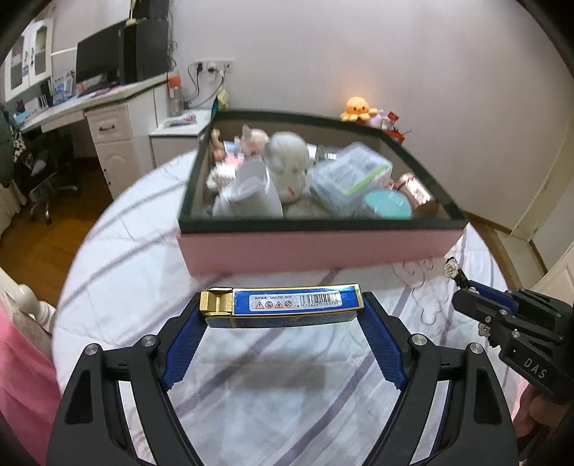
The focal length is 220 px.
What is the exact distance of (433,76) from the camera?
34.86 inches

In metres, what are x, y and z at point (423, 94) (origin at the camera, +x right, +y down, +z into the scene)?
(0.920, -0.921, 0.997)

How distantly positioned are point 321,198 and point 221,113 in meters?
0.196

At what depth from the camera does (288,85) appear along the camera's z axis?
108.9 centimetres

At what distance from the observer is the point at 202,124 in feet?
3.377

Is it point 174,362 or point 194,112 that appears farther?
point 194,112

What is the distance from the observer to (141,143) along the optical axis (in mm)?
903

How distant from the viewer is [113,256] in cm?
15.7

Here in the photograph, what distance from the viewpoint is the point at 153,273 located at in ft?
0.514

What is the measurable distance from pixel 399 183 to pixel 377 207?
9.0 centimetres

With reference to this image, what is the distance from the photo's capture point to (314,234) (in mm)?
151

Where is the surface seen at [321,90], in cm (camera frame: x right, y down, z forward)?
(23.8, -86.9, 109.8)

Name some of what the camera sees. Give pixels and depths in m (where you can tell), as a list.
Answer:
- striped white bedsheet (144, 287): 0.147 m
- monitor (97, 61)
- white plush toy (287, 165): 0.191 m
- clip (451, 267): 0.141 m
- teal lid (387, 203): 0.202 m

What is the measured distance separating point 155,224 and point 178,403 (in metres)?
0.160

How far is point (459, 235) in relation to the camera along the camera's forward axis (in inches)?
7.55

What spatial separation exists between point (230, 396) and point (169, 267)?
0.110 metres

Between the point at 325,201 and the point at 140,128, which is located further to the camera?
the point at 140,128

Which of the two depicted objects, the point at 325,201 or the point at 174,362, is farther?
the point at 325,201
